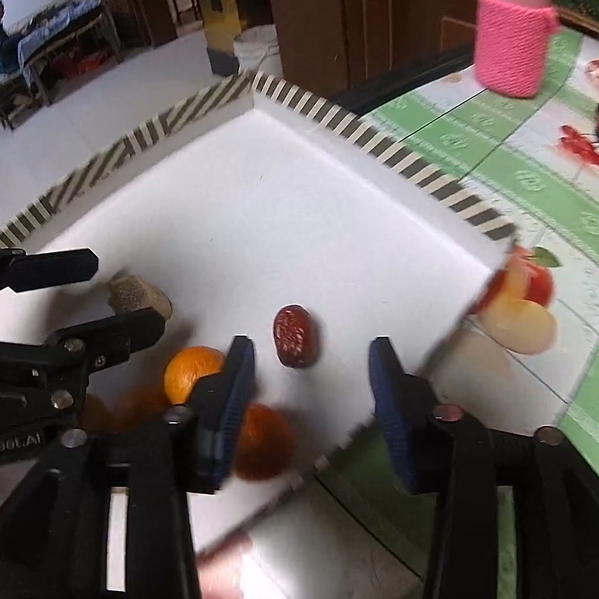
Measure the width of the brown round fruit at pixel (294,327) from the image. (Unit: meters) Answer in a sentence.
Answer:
The real width of the brown round fruit at pixel (294,327) is roughly 0.020 m.
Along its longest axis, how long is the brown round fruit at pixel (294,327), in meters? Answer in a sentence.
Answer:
The longest measurement of the brown round fruit at pixel (294,327) is around 0.028 m.
